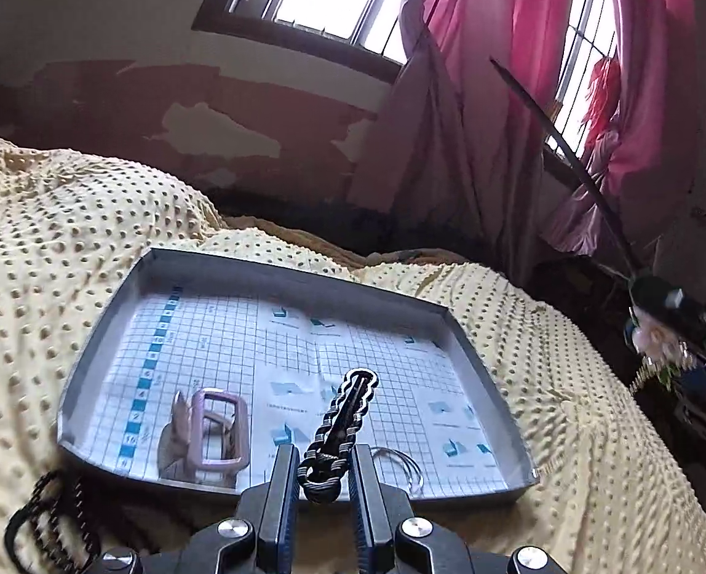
Which would the camera see as farther away: the point at <548, 508> or the point at <266, 119>?
Answer: The point at <266, 119>.
How far off is the point at <529, 283> from the point at <266, 119>? [cm]
Answer: 109.5 cm.
does the camera sit more than 6 cm from the point at <83, 546>
Answer yes or no.
Answer: Yes.
